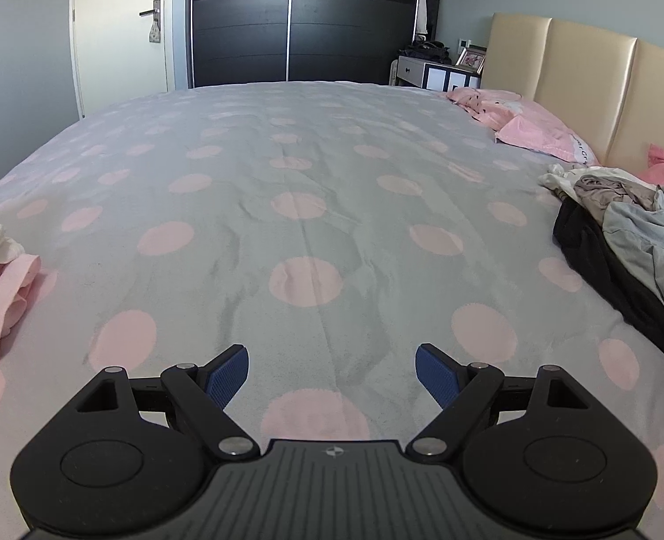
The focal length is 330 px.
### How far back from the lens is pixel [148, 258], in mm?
333 millimeters

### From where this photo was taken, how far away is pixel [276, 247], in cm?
36.3 centimeters

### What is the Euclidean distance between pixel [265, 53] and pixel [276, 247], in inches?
87.4 inches

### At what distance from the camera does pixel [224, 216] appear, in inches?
16.0 inches

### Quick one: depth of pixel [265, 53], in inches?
76.5 inches

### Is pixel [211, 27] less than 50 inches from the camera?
no

